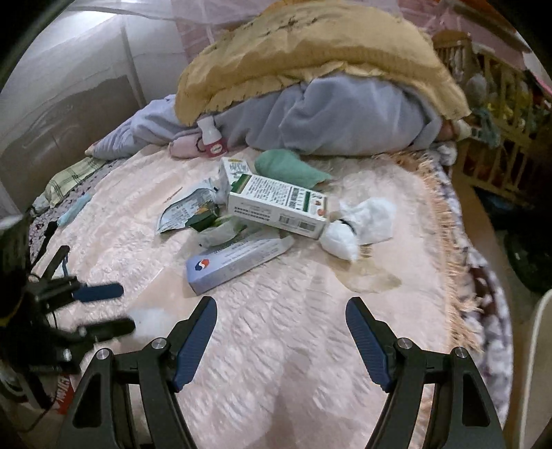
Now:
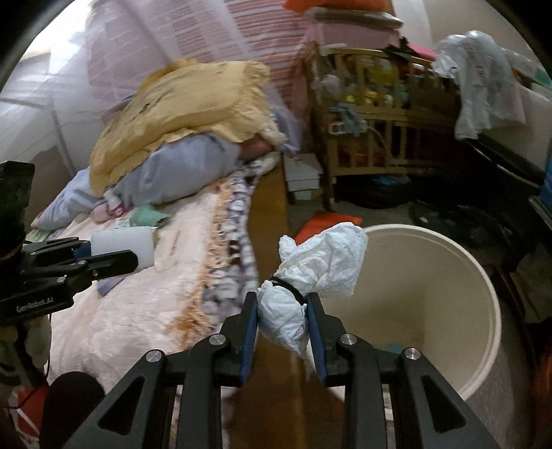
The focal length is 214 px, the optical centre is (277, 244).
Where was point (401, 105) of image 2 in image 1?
[529, 134]
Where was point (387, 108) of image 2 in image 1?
[518, 132]
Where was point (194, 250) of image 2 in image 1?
[421, 266]
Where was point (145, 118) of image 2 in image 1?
[295, 34]
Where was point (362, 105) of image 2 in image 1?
[498, 118]
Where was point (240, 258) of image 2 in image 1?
[495, 305]
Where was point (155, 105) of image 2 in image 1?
[309, 24]
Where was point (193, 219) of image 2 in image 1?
[391, 204]
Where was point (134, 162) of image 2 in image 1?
[263, 87]
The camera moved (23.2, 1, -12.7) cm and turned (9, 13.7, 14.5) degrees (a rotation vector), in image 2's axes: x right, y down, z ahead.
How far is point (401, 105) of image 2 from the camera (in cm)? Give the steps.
Match in image 1: (529, 134)
Lens distortion: too large to triangulate
Estimated depth ≈ 69.4 cm
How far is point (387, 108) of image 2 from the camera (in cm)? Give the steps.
Match in image 1: (518, 132)
Lens distortion: too large to triangulate
Estimated depth ≈ 71.7 cm
